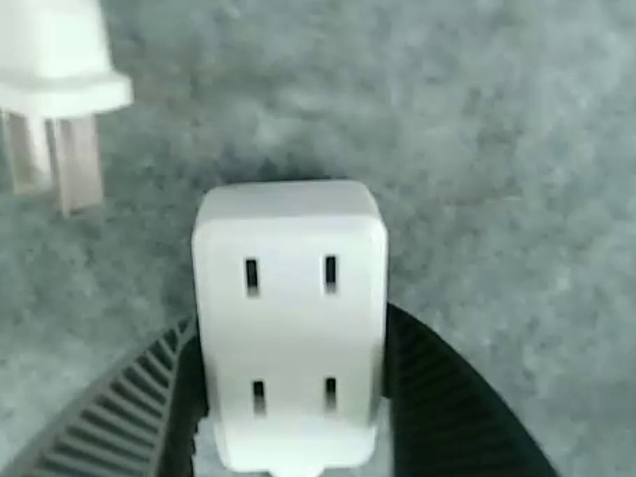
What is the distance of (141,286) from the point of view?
120 millimetres

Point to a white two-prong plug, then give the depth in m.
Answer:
[37, 38], 0.077 m

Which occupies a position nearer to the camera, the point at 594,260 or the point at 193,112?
the point at 193,112

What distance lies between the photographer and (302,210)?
0.099 meters

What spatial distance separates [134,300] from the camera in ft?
0.396

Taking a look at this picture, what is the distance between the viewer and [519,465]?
0.275 feet

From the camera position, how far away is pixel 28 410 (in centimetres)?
12.6

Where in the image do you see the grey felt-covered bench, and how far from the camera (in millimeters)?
(554, 94), 119 millimeters

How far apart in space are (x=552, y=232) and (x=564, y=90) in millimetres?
30

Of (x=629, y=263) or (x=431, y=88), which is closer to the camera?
(x=431, y=88)

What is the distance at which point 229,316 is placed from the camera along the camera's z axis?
0.334 feet

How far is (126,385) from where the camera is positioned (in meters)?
0.095

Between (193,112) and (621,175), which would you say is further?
(621,175)

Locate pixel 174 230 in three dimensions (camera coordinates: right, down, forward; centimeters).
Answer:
(-2.7, -0.2, 11.6)

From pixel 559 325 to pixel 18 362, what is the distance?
0.377 feet

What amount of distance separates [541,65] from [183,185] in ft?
0.226

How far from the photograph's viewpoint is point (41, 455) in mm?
82

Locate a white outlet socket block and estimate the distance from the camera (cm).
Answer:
[291,262], 9.8 cm

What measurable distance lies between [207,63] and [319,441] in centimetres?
6.9

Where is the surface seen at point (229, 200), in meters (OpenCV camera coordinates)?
(-0.014, -0.006, 0.101)
